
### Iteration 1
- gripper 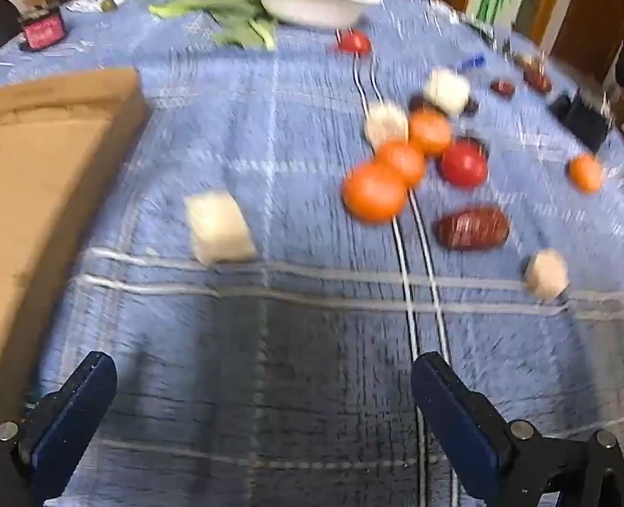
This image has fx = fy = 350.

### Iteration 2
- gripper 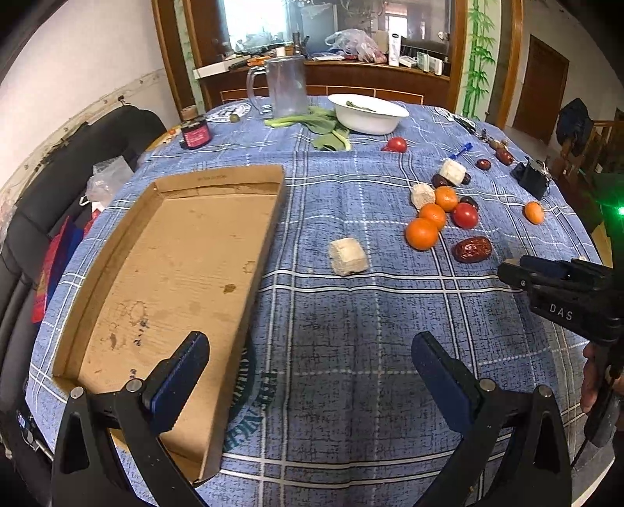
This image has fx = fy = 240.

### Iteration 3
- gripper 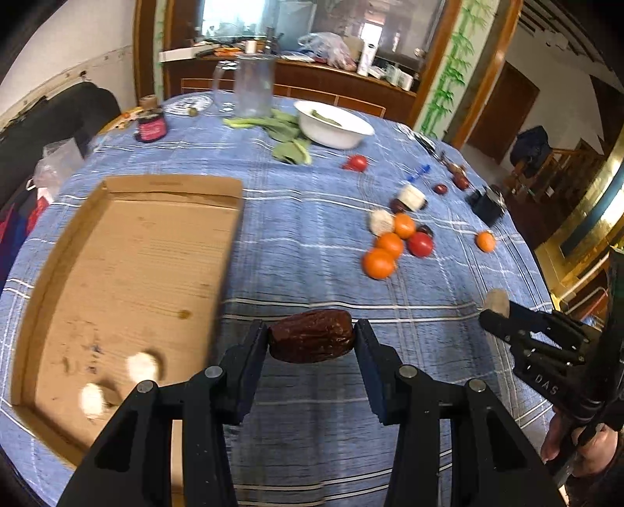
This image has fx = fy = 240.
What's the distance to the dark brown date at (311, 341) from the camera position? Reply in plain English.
It's about 10.5 cm away.
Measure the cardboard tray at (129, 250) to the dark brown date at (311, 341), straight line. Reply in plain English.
Somewhere around 22.2 cm.
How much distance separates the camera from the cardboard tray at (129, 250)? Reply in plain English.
20.1 cm from the camera.
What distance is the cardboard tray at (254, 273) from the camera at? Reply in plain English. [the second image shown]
About 17.8 cm.
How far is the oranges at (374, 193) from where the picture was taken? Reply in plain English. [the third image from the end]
It's about 17.0 cm away.
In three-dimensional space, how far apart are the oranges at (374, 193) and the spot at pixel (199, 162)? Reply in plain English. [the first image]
About 10.2 cm.
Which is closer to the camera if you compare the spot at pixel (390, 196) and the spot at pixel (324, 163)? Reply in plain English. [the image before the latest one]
the spot at pixel (390, 196)
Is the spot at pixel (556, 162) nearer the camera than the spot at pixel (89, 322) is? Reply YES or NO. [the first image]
NO
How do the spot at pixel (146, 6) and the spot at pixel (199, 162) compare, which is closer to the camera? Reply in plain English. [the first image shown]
The spot at pixel (199, 162) is the nearer one.
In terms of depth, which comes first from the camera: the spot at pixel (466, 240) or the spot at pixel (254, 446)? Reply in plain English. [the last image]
The spot at pixel (254, 446) is in front.
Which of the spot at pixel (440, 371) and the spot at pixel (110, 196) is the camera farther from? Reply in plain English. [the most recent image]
The spot at pixel (110, 196).
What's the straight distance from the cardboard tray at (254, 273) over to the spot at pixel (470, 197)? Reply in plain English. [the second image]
Close to 26.7 cm.
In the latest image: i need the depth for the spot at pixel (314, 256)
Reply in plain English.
About 24.5 cm.
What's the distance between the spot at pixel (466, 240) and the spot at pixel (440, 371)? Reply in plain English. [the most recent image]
Approximately 23.1 cm.
